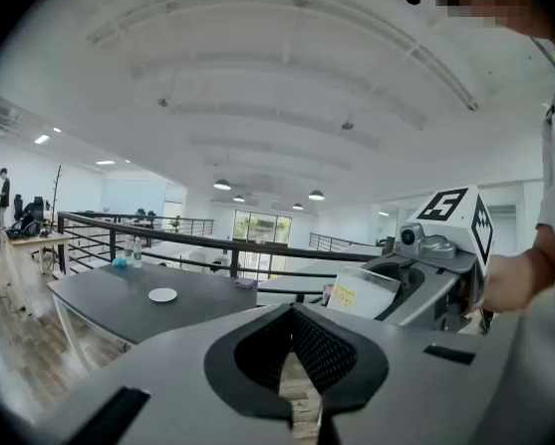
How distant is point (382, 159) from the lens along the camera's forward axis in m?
3.33

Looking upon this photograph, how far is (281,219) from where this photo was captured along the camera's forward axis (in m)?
7.83

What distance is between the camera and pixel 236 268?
1.28 meters

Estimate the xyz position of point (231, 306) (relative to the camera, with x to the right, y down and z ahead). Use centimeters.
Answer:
(-25.6, 45.4, 74.2)

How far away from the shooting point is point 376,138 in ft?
9.85

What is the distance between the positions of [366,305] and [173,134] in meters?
5.24

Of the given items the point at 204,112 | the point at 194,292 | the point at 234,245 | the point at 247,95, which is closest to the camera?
the point at 194,292

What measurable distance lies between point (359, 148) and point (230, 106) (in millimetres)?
3544

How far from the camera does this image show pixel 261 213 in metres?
7.82

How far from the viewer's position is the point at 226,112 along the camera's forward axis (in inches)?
127.00

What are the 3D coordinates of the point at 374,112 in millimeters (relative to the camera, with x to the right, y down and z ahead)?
(1845, -2213, 2241)

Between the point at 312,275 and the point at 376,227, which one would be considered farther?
the point at 376,227

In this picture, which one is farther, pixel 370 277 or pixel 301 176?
pixel 301 176

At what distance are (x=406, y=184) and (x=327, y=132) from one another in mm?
2273

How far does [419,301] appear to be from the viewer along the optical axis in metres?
0.08

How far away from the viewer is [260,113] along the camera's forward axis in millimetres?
3231

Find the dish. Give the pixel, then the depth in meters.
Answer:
[161, 295], 0.677 meters

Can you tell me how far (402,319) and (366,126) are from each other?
3.98 m
